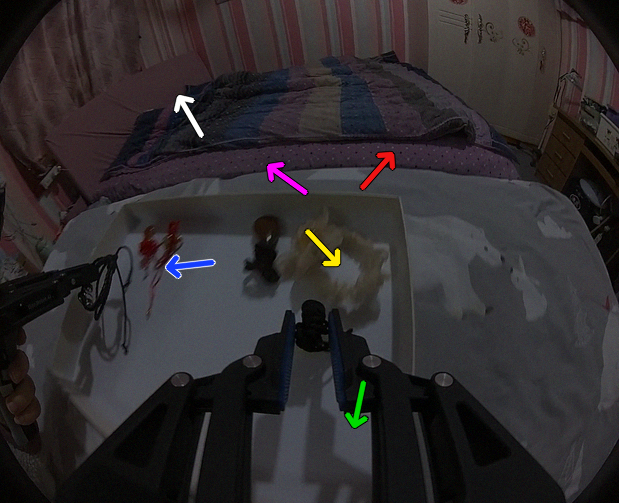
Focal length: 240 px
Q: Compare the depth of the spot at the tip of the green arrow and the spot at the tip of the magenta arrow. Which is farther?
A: spot at the tip of the magenta arrow
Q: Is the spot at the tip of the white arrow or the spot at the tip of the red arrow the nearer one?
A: spot at the tip of the red arrow
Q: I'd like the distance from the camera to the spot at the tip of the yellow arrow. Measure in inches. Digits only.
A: 7.6
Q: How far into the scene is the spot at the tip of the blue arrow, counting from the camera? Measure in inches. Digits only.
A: 8.3
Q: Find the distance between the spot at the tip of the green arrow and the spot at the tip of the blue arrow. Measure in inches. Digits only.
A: 8.5
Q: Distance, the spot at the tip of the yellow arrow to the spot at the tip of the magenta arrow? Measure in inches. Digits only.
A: 28.5
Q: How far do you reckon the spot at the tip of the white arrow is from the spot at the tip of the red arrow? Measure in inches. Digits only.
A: 79.7
